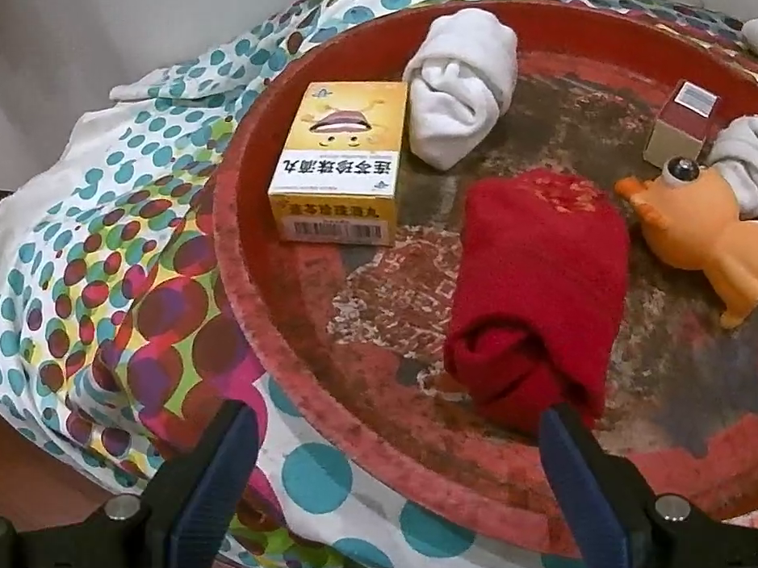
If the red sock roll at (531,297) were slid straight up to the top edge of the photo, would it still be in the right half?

Yes.

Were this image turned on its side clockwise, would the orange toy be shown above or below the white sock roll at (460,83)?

Below.

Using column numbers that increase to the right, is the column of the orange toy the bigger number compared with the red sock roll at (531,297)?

Yes.

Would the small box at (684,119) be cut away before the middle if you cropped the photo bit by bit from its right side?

Yes.

